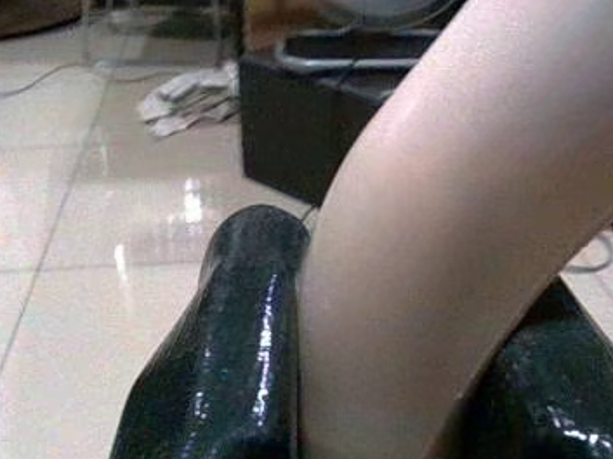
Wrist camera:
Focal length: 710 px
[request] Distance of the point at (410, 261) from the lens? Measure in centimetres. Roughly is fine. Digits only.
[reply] 6
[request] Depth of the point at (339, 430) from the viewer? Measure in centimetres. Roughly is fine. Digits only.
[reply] 7
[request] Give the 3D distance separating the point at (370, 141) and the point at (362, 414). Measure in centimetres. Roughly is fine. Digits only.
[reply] 3
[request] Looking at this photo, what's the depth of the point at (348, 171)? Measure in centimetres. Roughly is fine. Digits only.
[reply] 7
